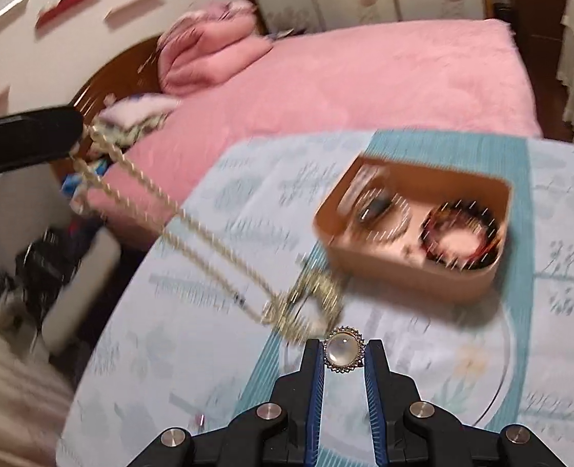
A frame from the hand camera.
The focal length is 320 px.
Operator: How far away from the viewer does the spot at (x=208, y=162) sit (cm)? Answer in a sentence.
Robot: The estimated depth of the spot at (x=208, y=162) from the camera is 92.6 centimetres.
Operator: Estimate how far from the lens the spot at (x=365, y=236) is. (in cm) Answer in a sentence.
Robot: Relative to the camera, the spot at (x=365, y=236) sits at a depth of 32.1 centimetres.
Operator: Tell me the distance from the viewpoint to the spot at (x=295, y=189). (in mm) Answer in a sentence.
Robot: Measured from the camera, the spot at (x=295, y=189) is 434 millimetres away.
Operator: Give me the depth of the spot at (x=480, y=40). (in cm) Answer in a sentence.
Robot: The range from the camera to the spot at (x=480, y=40) is 98.9 centimetres.
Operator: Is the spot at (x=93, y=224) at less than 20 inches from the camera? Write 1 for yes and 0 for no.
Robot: 0
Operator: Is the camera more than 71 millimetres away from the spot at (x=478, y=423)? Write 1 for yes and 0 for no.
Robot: 1
